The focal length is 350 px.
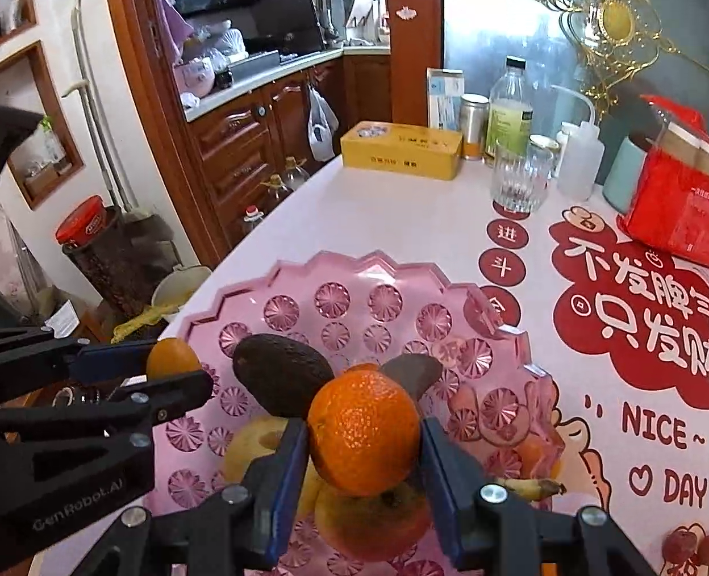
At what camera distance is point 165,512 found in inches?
6.11

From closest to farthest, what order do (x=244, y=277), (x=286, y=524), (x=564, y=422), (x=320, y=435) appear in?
1. (x=286, y=524)
2. (x=320, y=435)
3. (x=564, y=422)
4. (x=244, y=277)

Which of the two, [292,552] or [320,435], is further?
[292,552]

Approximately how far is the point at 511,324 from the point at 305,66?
1.717 metres

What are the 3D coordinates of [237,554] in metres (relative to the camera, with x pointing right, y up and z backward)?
(-0.026, -0.057, -0.056)

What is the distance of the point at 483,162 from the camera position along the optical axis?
549 millimetres

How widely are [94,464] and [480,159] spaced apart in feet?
2.059

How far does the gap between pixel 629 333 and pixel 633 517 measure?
0.196 m

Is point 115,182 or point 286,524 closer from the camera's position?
point 286,524

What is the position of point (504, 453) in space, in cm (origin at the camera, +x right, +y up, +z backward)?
(9.4, -10.0, -18.2)

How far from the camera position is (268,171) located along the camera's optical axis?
1.508 meters

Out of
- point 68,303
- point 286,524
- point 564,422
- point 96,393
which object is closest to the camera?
point 286,524

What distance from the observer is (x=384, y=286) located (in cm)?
27.6

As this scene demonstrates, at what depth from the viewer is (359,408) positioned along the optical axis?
0.104 meters

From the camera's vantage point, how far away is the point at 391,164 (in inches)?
20.31

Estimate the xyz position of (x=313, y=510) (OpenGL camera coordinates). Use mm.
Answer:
(-24, -125, -167)

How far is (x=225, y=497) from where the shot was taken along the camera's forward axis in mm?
70

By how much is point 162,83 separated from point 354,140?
73.9 centimetres

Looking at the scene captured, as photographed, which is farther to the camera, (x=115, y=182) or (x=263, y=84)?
(x=263, y=84)

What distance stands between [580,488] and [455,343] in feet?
0.515

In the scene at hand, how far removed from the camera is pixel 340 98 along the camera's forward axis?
1.888 metres

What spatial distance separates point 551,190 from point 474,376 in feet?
1.365

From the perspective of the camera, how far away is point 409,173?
0.515 m
